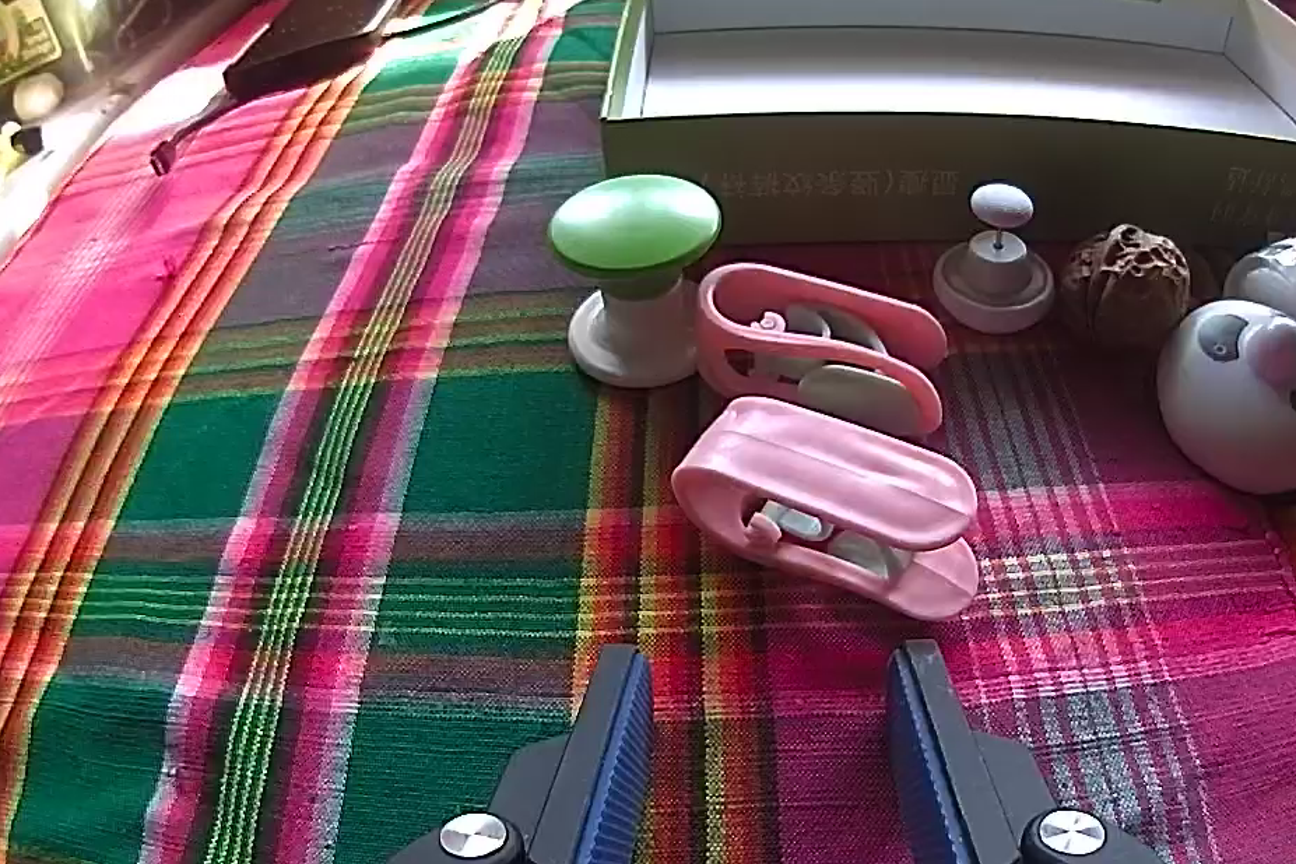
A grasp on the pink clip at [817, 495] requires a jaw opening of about 24 mm.
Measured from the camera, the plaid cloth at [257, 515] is 152 mm away.
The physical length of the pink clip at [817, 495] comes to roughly 48 mm.
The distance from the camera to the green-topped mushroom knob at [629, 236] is 153 mm.
